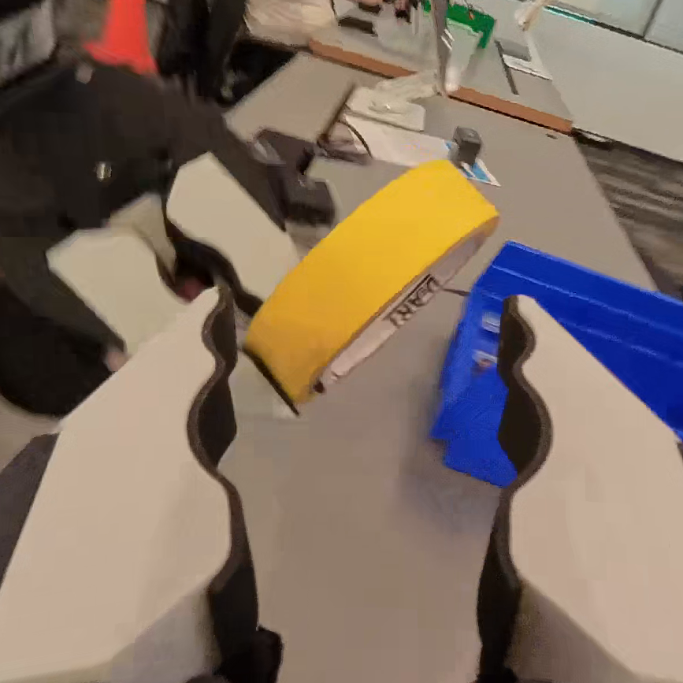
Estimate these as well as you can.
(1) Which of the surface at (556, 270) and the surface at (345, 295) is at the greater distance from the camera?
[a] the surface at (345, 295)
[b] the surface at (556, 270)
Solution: b
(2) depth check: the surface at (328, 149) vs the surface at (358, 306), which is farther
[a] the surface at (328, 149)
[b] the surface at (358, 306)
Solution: a
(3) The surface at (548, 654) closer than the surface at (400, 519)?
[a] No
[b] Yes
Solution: b
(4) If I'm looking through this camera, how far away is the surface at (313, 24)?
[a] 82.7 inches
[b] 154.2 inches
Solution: a
